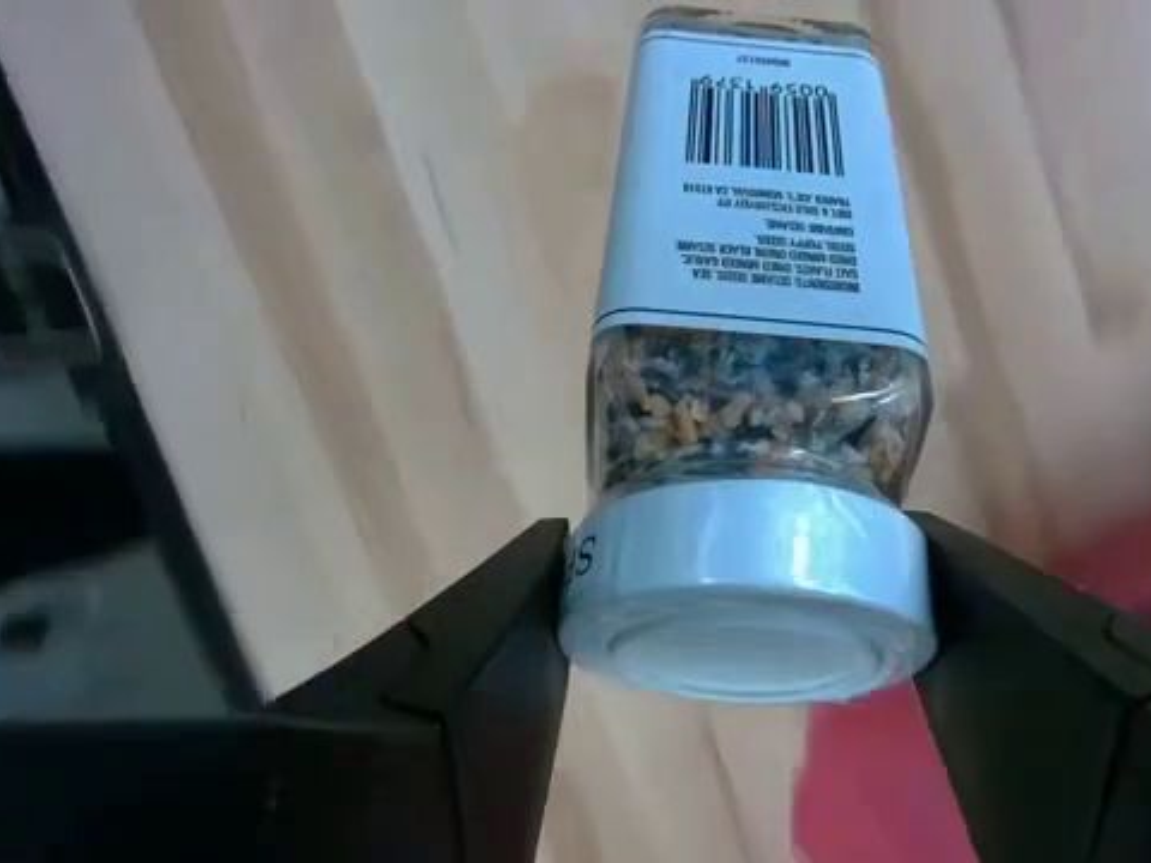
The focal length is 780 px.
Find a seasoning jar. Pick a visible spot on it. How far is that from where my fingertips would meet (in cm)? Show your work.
Where the fingertips would meet: at (751, 560), depth ≈ 10.9 cm
Seasoning jar: at (744, 598), depth ≈ 7.8 cm
Ahead = object depth − fingertip depth = 7.8 − 10.9 = -3.1 cm
Right of the fingertips ≈ -0.4 cm
Down from the fingertips ≈ -0.1 cm
Total distance = √(ahead² + right² + down²) = √((-3.1)² + (-0.4)² + (-0.1)²) = 3.1 cm
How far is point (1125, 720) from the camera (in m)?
0.064
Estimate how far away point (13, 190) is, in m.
0.320
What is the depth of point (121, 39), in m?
0.307
